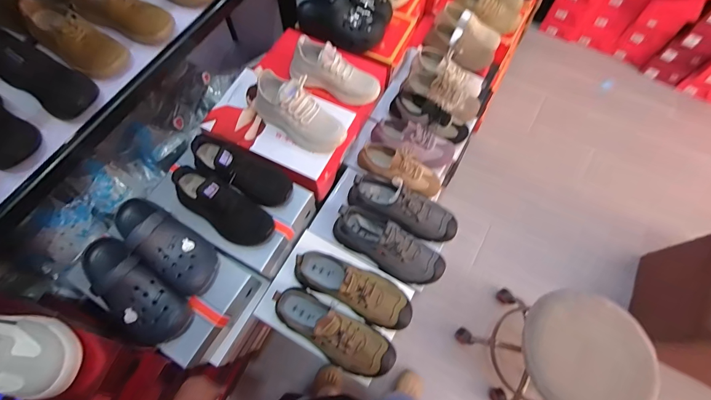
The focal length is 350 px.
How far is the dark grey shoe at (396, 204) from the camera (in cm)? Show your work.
Edge pixels: (353, 182), (456, 233)
Actual size across the line of sight ≈ 26.9 cm
Size in the image = sqrt((456 - 353)^2 + (233 - 182)^2) = 115 px
Depth = focal length * actual size / size in the image = 350 * 26.9 / 115 = 81.9 cm
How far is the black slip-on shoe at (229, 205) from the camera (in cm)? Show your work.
Edge pixels: (172, 173), (267, 240)
Actual size across the line of sight ≈ 23.7 cm
Size in the image = sqrt((267 - 172)^2 + (240 - 173)^2) = 116 px
Depth = focal length * actual size / size in the image = 350 * 23.7 / 116 = 71.5 cm
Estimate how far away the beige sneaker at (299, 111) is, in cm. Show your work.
Edge pixels: (257, 75), (345, 139)
Actual size across the line of sight ≈ 24.0 cm
Size in the image = sqrt((345 - 257)^2 + (139 - 75)^2) = 109 px
Depth = focal length * actual size / size in the image = 350 * 24.0 / 109 = 77.1 cm
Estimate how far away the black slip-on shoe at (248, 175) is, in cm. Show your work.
Edge pixels: (193, 140), (290, 197)
Actual size across the line of sight ≈ 24.2 cm
Size in the image = sqrt((290 - 193)^2 + (197 - 140)^2) = 113 px
Depth = focal length * actual size / size in the image = 350 * 24.2 / 113 = 75.0 cm
